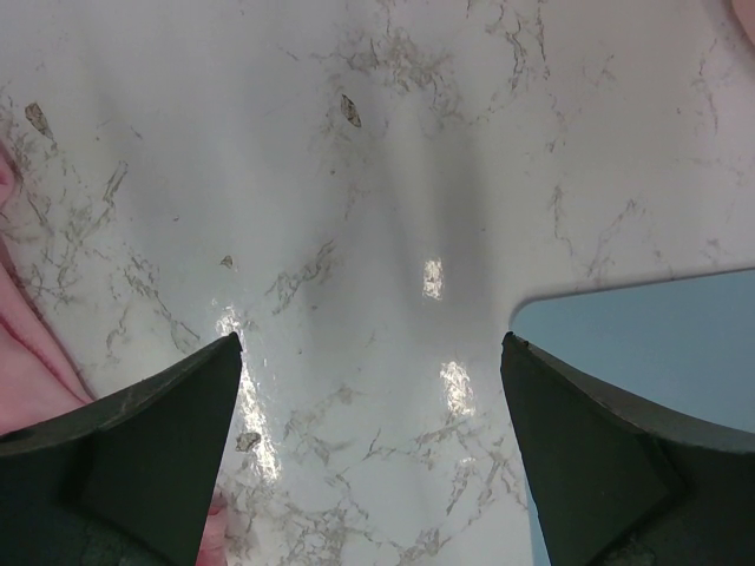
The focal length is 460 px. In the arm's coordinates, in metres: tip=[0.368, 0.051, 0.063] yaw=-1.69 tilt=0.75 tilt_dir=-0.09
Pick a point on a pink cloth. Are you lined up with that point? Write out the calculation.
Pink cloth: at (40, 386)
Going straight down, the gripper lands at: (373, 319)
Offset right in the image ≈ -0.149 m
Offset up in the image ≈ -0.031 m
Image right, in the arm's axes = (cos(yaw), sin(yaw)) = (cos(-1.69), sin(-1.69)) = (-0.119, -0.993)
Image up, in the arm's axes = (-sin(yaw), cos(yaw)) = (0.993, -0.119)
Move = offset right × image right + offset up × image up = -0.149 × (-0.119, -0.993) + (-0.031) × (0.993, -0.119) = (-0.013, 0.152) m
Goal = tip + move = (0.368, 0.051) + (-0.013, 0.152) = (0.355, 0.203) m
Length of the move = √((-0.013)² + 0.152²) = 0.153 m
Lined up (within 0.02 m)? 0.153 ≥ 0.02, so no
